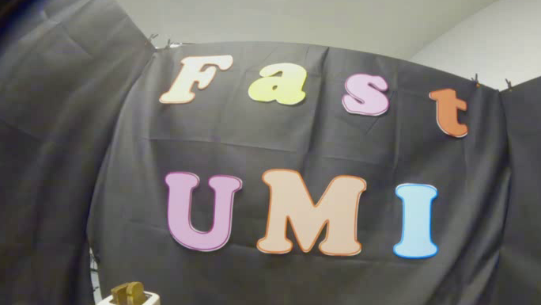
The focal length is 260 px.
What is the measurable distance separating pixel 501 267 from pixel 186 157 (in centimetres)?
139.0

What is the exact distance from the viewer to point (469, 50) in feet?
4.854

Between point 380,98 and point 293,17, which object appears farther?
point 293,17

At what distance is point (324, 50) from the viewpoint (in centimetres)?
120.5

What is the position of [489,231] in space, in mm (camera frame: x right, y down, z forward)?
(862, 321, 710)

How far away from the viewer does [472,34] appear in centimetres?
146.1

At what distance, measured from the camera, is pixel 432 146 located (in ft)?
3.079

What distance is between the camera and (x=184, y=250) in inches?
33.45

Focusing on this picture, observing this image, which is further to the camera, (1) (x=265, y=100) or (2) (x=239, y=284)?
(1) (x=265, y=100)

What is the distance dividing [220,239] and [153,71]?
1043 millimetres

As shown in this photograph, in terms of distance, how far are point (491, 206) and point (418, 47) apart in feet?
7.265

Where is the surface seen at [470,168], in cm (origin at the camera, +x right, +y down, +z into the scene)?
(83.4, 3.3, 86.7)

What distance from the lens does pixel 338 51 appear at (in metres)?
1.204

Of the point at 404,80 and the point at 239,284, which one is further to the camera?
the point at 404,80

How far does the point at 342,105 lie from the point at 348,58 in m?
0.353

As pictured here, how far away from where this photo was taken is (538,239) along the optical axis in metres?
0.527

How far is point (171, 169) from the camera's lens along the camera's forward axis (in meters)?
0.984

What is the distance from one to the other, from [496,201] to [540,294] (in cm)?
50.9

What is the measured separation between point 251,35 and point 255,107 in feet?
5.339

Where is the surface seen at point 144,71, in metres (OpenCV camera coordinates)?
(-0.717, -0.541, 1.240)

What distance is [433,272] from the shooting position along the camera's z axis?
0.679 meters
